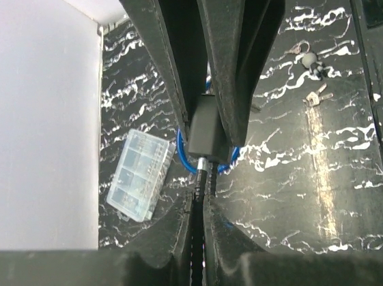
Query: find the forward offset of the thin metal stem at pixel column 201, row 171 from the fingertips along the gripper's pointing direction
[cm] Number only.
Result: 0.8
